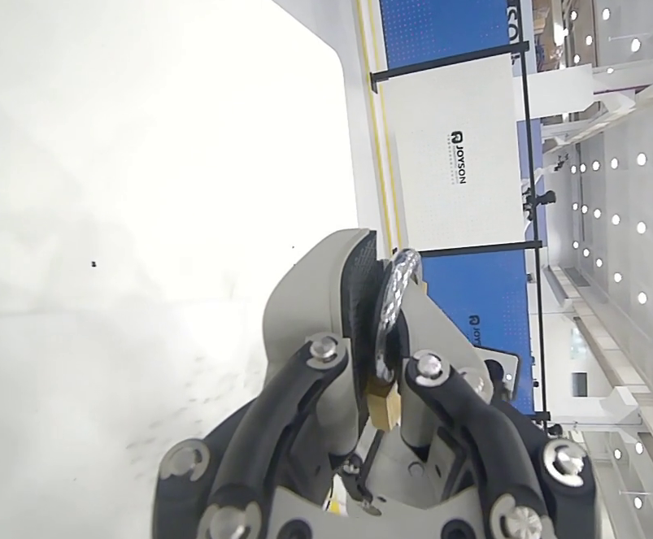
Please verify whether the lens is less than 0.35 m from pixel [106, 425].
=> yes
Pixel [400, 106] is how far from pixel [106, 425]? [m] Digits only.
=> 3.29
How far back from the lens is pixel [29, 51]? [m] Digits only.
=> 0.21
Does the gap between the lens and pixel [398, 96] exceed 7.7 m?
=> no
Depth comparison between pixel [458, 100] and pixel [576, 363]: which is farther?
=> pixel [576, 363]
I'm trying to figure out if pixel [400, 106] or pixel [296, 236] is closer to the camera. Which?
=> pixel [296, 236]
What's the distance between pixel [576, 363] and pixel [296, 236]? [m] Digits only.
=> 7.92
